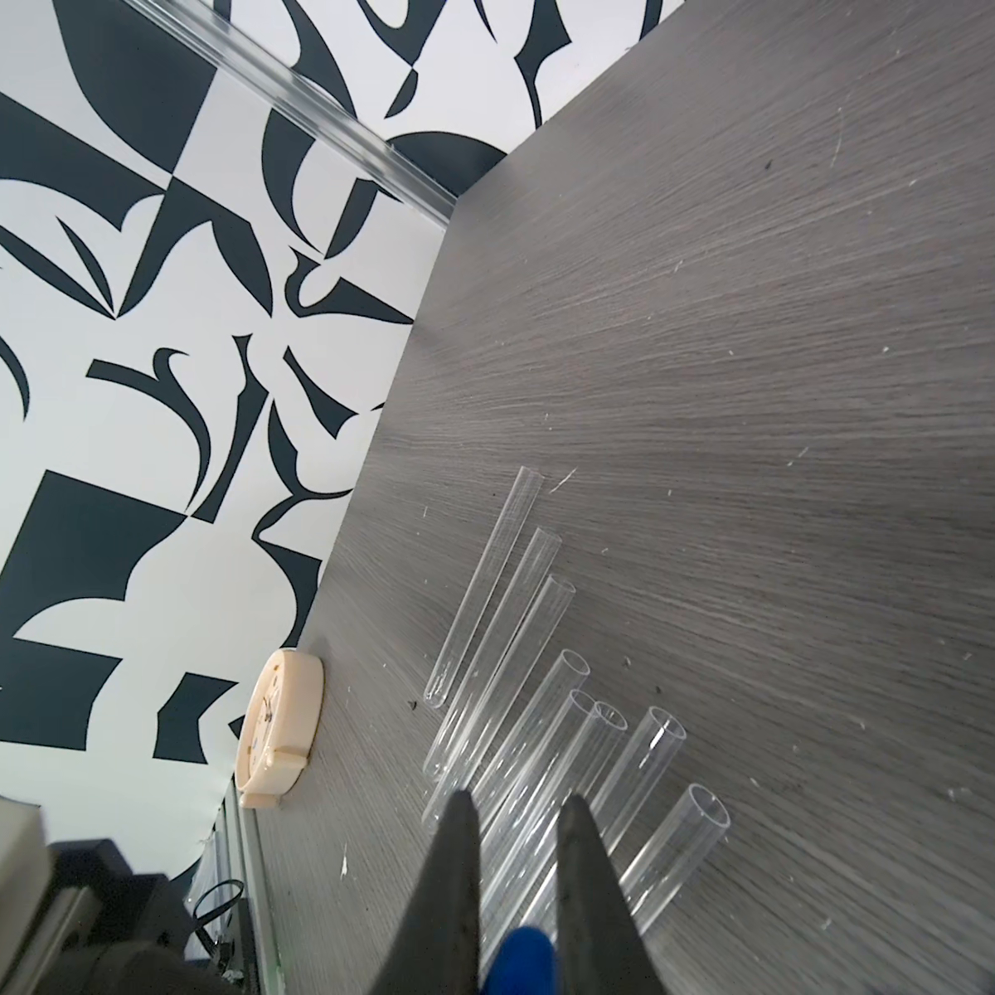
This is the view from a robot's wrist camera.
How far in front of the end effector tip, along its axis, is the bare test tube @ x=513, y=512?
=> 257 millimetres.
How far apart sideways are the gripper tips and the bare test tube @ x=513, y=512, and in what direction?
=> Should be 19 millimetres to the left.
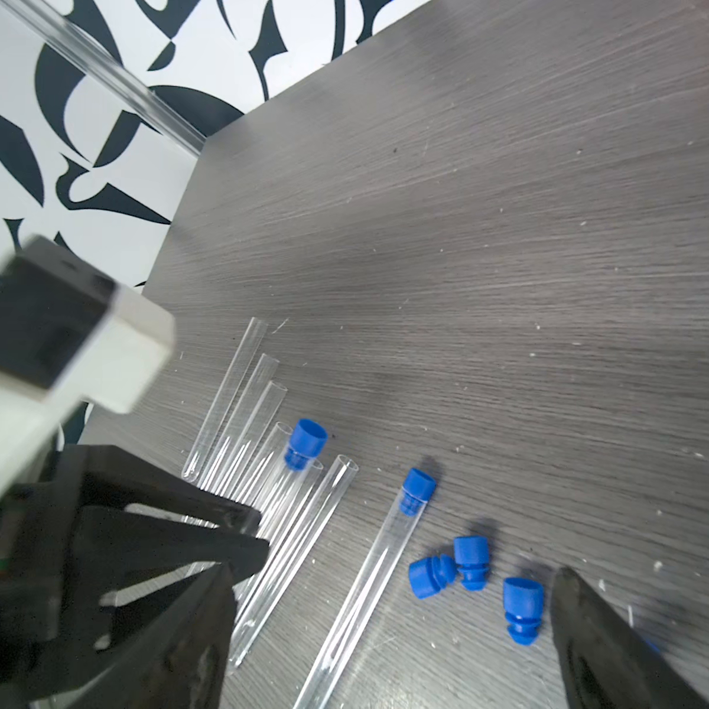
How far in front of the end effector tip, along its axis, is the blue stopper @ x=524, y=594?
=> 41 millimetres.
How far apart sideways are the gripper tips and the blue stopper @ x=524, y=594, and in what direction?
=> Should be 48 millimetres to the right.
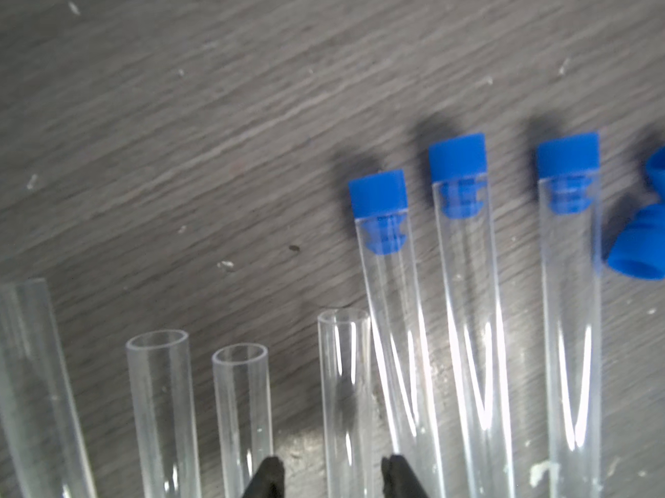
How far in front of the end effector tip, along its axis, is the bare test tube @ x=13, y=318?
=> 17 millimetres.
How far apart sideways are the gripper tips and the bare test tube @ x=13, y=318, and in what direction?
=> Should be 84 millimetres to the left.
